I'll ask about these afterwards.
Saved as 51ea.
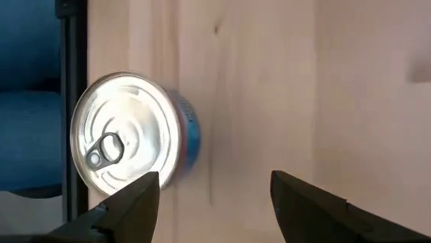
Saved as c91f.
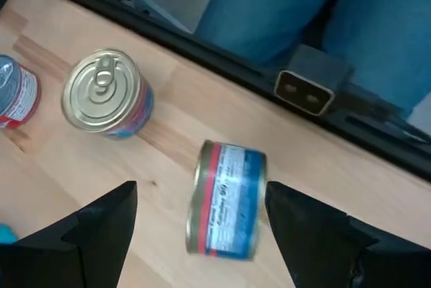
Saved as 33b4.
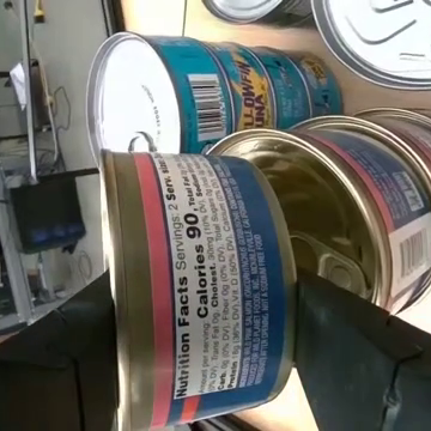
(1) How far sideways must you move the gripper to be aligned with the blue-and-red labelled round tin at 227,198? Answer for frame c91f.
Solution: 1.7 centimetres right
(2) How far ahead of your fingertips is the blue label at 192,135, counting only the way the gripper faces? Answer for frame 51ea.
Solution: 6.0 centimetres
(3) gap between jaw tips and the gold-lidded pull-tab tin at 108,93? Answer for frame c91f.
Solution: 16.8 centimetres
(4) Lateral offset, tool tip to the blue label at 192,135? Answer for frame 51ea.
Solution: 1.1 centimetres left
